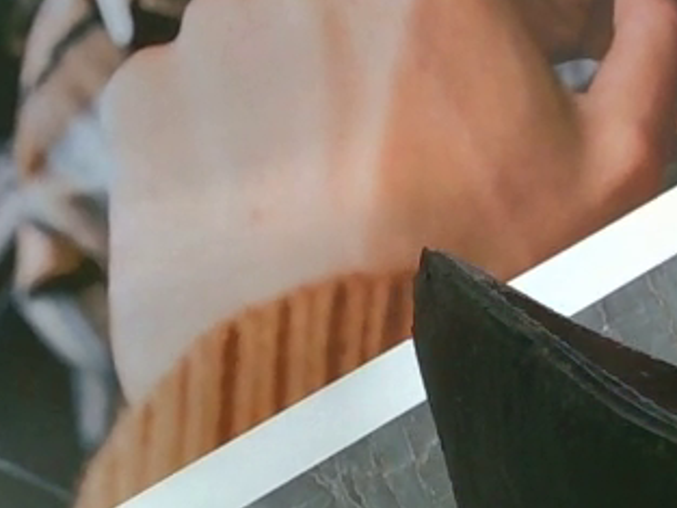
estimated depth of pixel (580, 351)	108mm
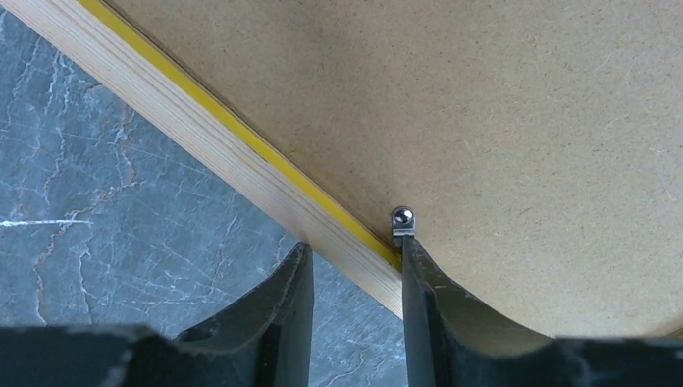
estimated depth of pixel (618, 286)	157mm
